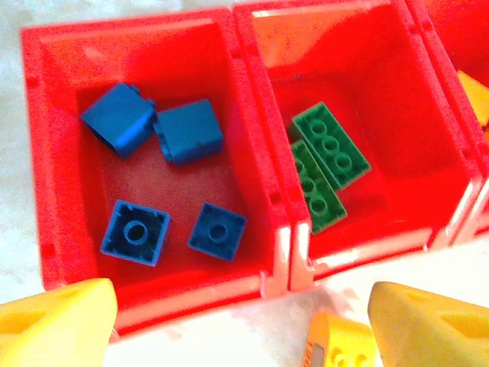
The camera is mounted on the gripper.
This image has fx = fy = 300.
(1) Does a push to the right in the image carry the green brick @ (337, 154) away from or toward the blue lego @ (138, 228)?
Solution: away from
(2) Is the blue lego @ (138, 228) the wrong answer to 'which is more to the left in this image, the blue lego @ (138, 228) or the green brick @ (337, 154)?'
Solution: no
